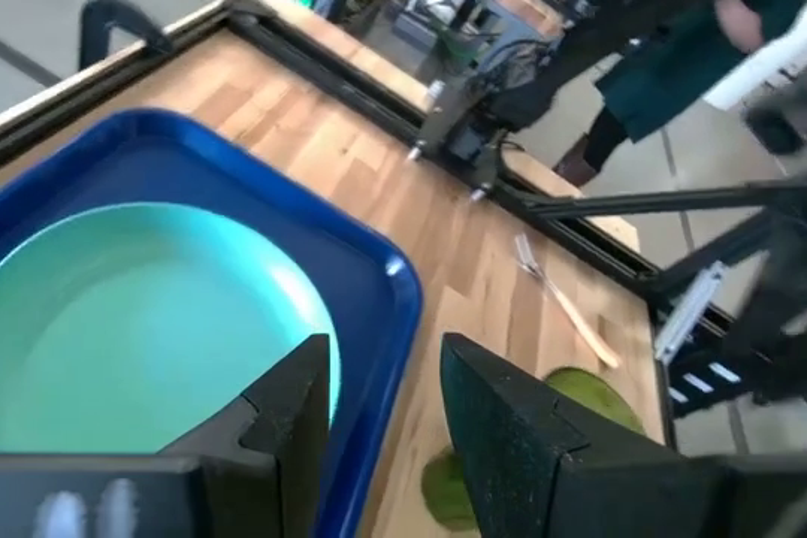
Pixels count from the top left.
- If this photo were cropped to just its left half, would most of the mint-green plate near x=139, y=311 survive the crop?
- Yes
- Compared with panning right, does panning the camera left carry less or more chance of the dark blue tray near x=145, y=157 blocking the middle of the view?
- More
